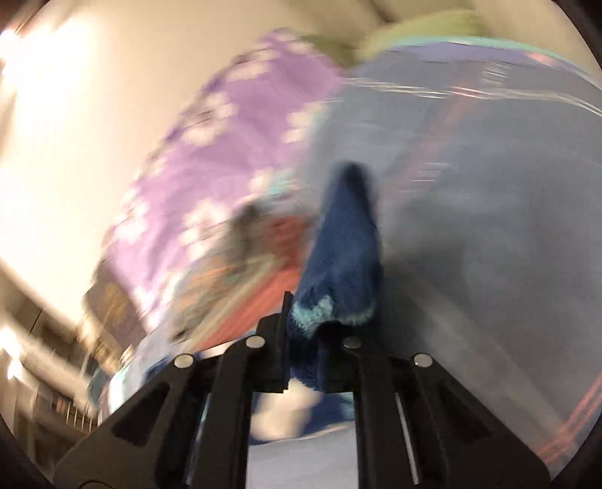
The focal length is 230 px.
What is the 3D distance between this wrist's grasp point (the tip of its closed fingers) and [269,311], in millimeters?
151

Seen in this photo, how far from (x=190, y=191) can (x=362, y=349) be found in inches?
37.98

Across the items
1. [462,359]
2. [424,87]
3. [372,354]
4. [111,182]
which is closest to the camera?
[372,354]

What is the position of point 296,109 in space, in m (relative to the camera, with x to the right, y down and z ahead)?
(-0.019, -0.513, 0.809)

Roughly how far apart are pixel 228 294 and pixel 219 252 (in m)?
0.057

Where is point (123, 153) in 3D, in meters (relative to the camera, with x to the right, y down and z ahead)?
(-0.886, -0.430, 0.843)

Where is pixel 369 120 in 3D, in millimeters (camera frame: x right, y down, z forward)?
(130, -229, 387)

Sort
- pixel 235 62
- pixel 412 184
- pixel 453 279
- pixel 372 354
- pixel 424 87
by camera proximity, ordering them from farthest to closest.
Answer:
pixel 235 62 > pixel 424 87 > pixel 412 184 > pixel 453 279 > pixel 372 354

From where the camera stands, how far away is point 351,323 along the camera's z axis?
0.087 metres

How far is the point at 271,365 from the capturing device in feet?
0.232

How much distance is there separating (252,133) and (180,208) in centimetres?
43.3

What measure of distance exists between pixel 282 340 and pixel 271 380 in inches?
0.79

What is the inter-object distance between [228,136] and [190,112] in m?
0.237

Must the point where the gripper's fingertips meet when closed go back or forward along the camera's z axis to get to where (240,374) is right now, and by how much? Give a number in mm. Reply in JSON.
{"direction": "back", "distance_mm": 69}

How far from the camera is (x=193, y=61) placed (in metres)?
0.769

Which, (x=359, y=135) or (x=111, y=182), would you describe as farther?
(x=111, y=182)

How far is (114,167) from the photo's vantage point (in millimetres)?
852

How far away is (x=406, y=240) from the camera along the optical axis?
19.1cm

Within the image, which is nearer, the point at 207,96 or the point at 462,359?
the point at 462,359

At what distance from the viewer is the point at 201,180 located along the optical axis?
2.841 feet

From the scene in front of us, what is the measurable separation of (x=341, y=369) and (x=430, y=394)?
0.103 feet

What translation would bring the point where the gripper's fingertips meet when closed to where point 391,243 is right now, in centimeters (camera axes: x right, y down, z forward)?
(8.2, -3.3, 7.3)

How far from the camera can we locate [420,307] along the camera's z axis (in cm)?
14.7

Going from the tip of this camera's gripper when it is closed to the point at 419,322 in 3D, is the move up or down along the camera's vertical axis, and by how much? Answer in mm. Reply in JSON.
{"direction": "down", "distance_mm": 22}

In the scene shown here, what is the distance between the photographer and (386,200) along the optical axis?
0.243 m

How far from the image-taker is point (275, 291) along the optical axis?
268 mm

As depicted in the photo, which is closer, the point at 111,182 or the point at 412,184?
the point at 412,184
